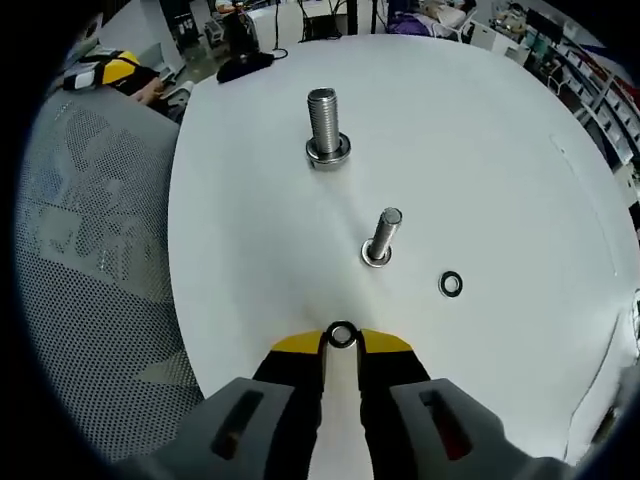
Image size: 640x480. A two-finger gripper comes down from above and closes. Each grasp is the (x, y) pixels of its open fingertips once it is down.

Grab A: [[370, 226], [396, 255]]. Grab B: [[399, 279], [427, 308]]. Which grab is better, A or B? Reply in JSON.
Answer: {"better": "A", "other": "misses"}

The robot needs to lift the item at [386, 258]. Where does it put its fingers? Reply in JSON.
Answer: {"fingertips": [[360, 234], [404, 248]]}

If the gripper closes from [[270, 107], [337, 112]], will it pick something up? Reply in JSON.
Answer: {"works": false, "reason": "slips"}

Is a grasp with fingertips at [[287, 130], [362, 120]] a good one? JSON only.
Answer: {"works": true}

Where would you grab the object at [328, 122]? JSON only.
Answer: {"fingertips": [[301, 134], [349, 122]]}

